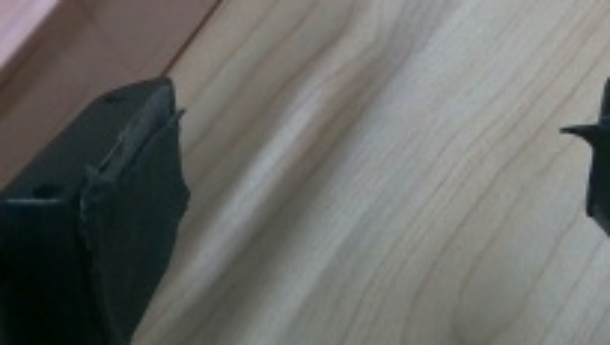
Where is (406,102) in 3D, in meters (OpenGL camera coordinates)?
(0.023, 0.016, -0.146)

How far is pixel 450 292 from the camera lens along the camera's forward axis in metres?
0.130

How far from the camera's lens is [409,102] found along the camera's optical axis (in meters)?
0.146

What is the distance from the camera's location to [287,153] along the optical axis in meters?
0.146

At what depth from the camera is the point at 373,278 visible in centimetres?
13.3

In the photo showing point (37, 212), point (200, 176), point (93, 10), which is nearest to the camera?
point (37, 212)

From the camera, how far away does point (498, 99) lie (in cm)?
14.4

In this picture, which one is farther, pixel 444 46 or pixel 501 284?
pixel 444 46

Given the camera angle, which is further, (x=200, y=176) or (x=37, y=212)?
(x=200, y=176)

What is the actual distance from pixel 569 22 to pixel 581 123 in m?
0.027

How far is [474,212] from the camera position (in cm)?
13.5

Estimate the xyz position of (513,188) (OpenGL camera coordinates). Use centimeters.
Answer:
(4.5, -0.3, -13.6)

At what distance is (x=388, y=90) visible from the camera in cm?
14.8

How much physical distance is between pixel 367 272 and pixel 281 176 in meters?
0.029

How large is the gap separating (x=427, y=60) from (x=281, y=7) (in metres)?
0.040

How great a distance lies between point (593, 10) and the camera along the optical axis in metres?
0.148

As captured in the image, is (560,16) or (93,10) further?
(560,16)

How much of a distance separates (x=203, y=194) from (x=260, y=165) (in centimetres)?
1.4

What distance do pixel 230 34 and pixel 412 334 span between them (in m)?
0.084

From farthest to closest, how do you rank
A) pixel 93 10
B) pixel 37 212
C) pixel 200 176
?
pixel 200 176
pixel 93 10
pixel 37 212

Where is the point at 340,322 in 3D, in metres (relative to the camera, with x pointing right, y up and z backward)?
(0.007, -0.030, -0.131)

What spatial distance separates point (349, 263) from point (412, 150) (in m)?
0.029

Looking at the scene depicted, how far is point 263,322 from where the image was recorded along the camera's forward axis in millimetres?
134
